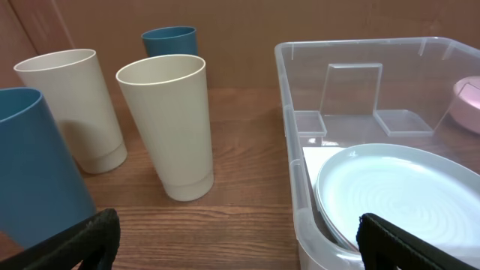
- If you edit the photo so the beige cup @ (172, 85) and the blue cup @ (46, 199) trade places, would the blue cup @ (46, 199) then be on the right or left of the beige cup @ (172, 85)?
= right
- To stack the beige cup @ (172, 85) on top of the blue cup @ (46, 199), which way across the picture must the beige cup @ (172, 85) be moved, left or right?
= left
